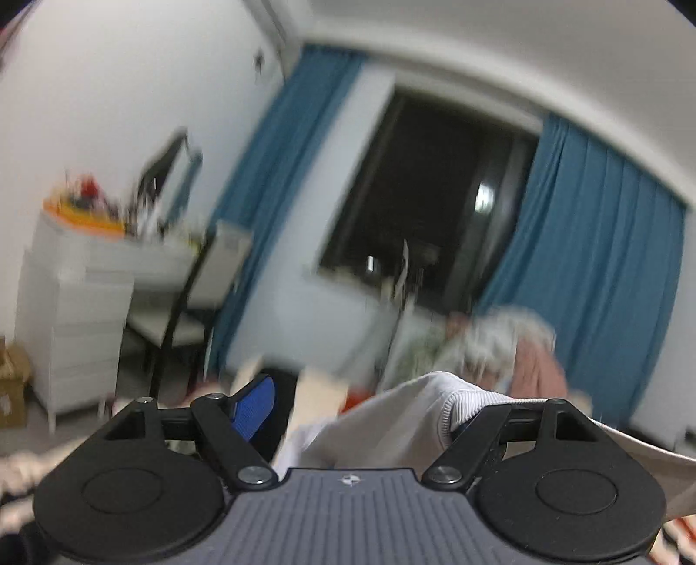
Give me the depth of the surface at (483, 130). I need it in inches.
Estimated at 74.4 in.

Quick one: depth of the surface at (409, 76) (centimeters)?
186.3 cm.

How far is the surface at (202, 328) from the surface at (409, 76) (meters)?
2.131 m

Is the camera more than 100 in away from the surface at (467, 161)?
No

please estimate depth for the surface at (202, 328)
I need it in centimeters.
Estimated at 158.0 cm.

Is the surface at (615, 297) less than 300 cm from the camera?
Yes

